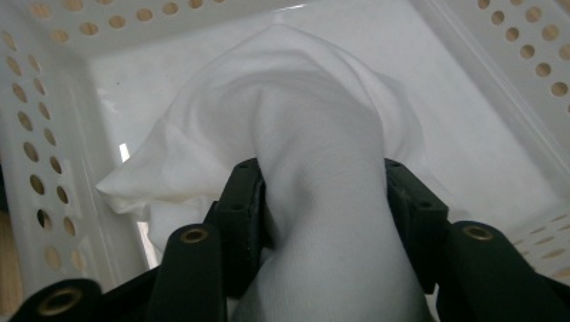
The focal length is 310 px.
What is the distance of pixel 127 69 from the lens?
188 millimetres

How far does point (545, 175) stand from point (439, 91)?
3.23 inches

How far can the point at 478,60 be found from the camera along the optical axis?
215mm

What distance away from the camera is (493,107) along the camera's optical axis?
204 millimetres

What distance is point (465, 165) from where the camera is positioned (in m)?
0.186

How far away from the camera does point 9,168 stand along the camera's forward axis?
0.112m

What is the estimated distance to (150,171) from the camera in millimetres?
112

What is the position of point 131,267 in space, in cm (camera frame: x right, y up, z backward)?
(-7.4, -5.1, -15.0)

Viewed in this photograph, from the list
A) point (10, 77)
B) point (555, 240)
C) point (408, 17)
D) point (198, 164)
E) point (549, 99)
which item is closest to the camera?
point (198, 164)

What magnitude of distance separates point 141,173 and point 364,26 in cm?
18.3

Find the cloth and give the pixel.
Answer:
[301, 110]

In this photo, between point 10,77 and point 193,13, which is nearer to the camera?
point 10,77

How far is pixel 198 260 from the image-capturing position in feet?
0.198

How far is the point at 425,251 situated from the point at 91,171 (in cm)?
16.1

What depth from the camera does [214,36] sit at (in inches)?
7.98

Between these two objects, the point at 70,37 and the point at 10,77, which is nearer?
the point at 10,77

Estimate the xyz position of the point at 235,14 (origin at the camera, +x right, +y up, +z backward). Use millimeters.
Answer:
(-33, 97, -204)

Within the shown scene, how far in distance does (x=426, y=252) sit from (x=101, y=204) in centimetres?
15.2
